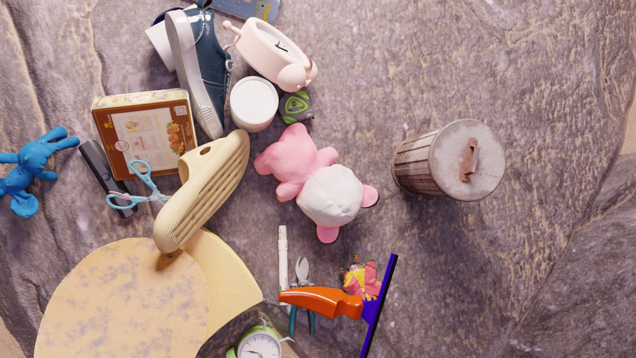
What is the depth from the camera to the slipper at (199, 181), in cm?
74.8
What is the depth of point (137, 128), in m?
0.739
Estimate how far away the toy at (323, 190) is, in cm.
82.5
